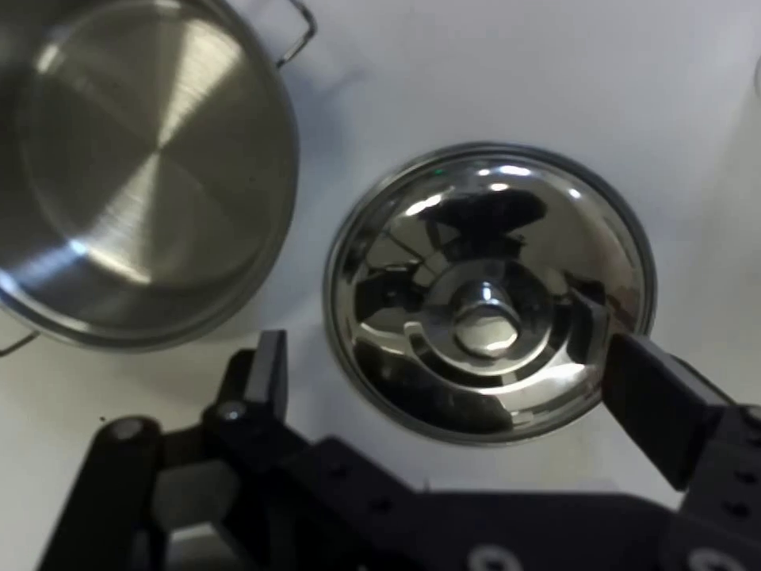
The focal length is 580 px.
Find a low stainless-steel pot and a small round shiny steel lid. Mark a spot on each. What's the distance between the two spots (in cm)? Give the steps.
Low stainless-steel pot: pixel (102, 133), depth ≈ 17.6 cm
Small round shiny steel lid: pixel (490, 266), depth ≈ 16.8 cm
Gap across the image ≈ 12.2 cm
Depth gap = 17.6 − 16.8 = 0.8 cm
Straight-line distance = √(gap across the image² + depth gap²) = √(12.2² + 0.8²) = 12.2 cm
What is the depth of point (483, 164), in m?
0.16
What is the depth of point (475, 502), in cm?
9.1
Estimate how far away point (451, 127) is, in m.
0.16
